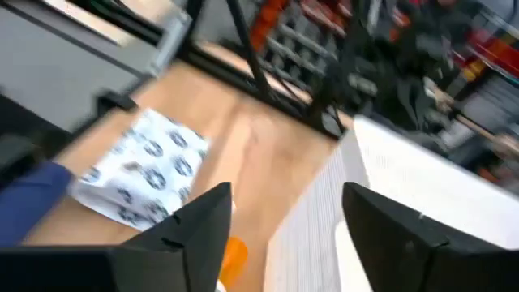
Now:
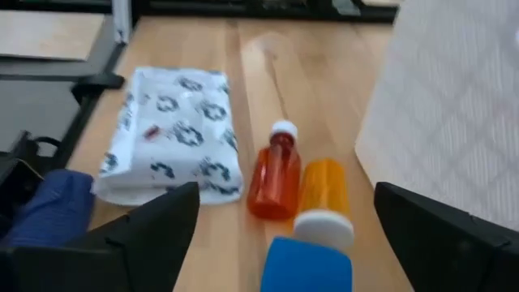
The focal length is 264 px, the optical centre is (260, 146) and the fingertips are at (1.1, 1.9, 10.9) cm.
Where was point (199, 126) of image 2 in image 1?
[166, 175]
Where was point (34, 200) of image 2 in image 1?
[31, 177]
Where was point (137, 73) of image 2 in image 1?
[146, 114]
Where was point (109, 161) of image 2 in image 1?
[93, 174]
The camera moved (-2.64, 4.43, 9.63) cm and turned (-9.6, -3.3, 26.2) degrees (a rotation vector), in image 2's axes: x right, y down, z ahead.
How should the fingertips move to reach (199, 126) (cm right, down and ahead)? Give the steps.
In image 1: (166, 175)
Lens distortion: small
Without the rotation = (166, 175) rotated by (9.6, 3.3, -26.2) degrees = (196, 166)
Parallax in y = 166 - 126 = 40 px
Pixels from centre = 166 - 146 = 20 px
Depth = (focal length × move down - pixels from centre × move ahead) / parallax = (264 × 4.43 - 20 × 9.63) / 40 = (1169.52 - 192.6) / 40 = 976.92 / 40 = 24.4 cm
Right of the camera = (x - centre x) × depth / focal length = (199 - 260) × 24.4 / 264 = -5.6 cm
Down from the camera = (y - centre y) × depth / focal length = (126 - 146) × 24.4 / 264 = -1.8 cm
From the fingertips = (right, down, depth) - fingertips = (-5.6, -1.8, 24.4) - (1.1, 1.9, 10.9) = (-6.7, -3.7, 13.5) cm
Would the fingertips close on that exact spot? no
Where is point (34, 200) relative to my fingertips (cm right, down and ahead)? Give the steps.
In image 1: (31, 177)
Lens distortion: small
Without the rotation = (31, 177) rotated by (9.6, 3.3, -26.2) degrees = (88, 221)
Parallax in x = 88 - 34 = 54 px
Pixels from centre = 88 - 260 = -172 px
Depth = (focal length × move right - pixels from centre × move ahead) / parallax = (264 × (-2.64) - (-172) × 9.63) / 54 = (-696.96 - (-1656.36)) / 54 = 959.4 / 54 = 17.8 cm
Right of the camera ≈ -15.5 cm
Down from the camera ≈ 3.7 cm
From the fingertips = (right, down, depth) - fingertips = (-15.5, 3.7, 17.8) - (1.1, 1.9, 10.9) = (-16.6, 1.8, 6.9) cm
Would the fingertips close on that exact spot? no
